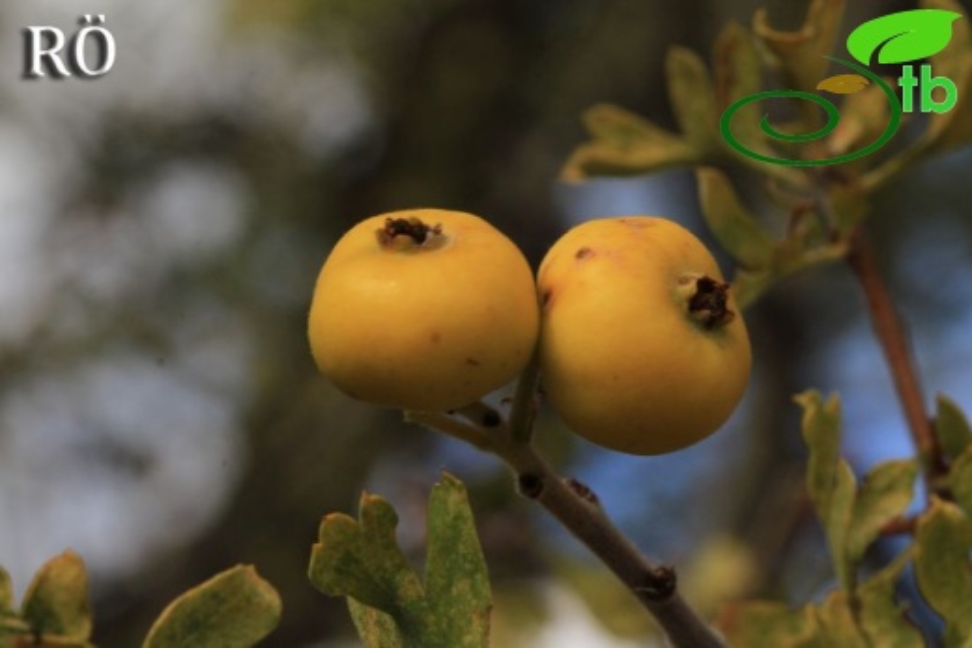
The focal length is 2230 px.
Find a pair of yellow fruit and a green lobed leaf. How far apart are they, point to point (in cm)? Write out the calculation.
Pair of yellow fruit: at (578, 314), depth ≈ 19.3 cm
Green lobed leaf: at (829, 478), depth ≈ 22.9 cm
Difference across the image ≈ 3.2 cm
Depth difference = 22.9 − 19.3 = 3.6 cm
Straight-line distance = √(difference across the image² + depth difference²) = √(3.2² + 3.6²) = 4.8 cm
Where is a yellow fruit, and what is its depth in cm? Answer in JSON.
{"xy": [640, 335], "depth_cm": 19.3}
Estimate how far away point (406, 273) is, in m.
0.191
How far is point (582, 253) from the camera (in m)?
0.195
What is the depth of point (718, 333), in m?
0.197
